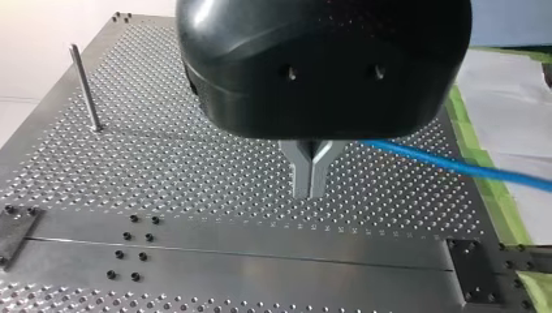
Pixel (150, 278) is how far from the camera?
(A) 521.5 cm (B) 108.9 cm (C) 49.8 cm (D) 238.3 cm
C
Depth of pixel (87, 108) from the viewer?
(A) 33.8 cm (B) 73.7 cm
B
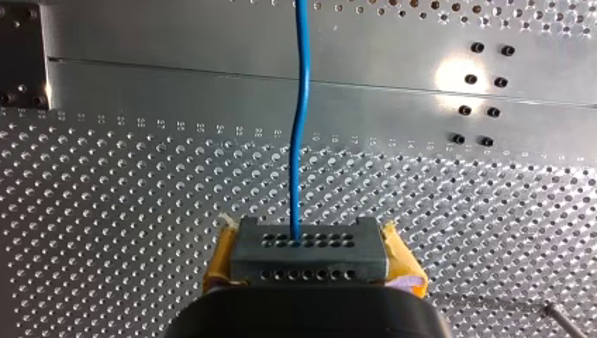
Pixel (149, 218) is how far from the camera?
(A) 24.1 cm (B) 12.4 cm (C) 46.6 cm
C
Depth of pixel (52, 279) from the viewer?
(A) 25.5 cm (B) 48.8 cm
B
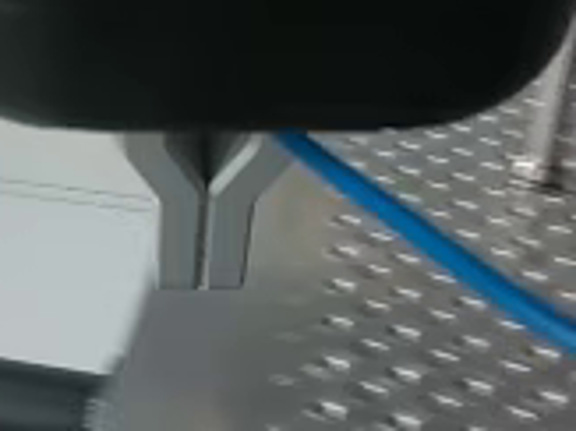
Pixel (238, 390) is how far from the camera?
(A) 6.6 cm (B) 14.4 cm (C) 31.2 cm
C
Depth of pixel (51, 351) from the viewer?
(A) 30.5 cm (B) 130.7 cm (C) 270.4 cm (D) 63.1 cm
B
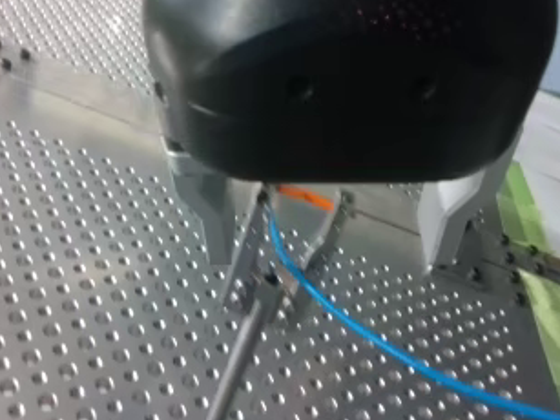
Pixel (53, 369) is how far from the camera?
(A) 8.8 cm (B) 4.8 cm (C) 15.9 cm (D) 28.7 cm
D
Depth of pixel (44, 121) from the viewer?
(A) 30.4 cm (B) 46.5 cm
B
